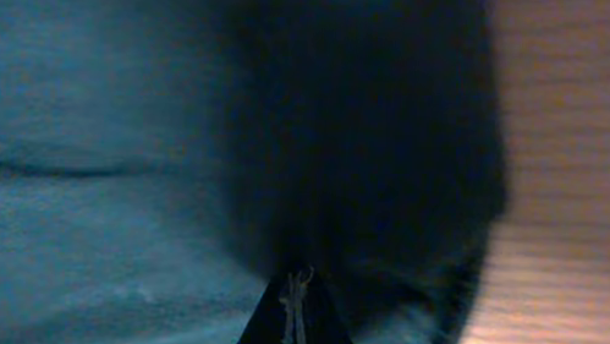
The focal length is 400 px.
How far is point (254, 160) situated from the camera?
0.303 ft

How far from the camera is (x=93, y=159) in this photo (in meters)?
0.097

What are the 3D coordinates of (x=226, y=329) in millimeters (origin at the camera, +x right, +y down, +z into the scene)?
(-20, 41, 104)

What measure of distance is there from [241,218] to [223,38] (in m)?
0.042

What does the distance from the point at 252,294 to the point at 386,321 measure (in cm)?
3.4

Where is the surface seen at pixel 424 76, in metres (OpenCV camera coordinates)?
(0.024, -0.019, 0.080)

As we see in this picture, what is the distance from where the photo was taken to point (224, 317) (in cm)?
10.3

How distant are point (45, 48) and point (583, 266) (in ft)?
0.425

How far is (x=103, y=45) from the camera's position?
0.283ft

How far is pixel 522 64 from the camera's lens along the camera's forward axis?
76mm

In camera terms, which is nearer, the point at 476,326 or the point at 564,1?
the point at 564,1

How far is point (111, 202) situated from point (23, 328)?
5.1 cm

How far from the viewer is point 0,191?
10.2 cm

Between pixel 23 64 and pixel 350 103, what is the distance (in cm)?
7.6

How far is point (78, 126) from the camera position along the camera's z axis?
9.4 centimetres

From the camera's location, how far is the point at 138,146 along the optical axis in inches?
3.72

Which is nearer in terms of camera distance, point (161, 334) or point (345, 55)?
point (345, 55)

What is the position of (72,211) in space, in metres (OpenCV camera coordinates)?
(-0.060, 0.010, 0.102)

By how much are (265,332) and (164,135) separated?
0.051 metres

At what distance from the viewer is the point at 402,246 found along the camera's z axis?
3.66 inches

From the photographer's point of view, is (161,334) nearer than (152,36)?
No
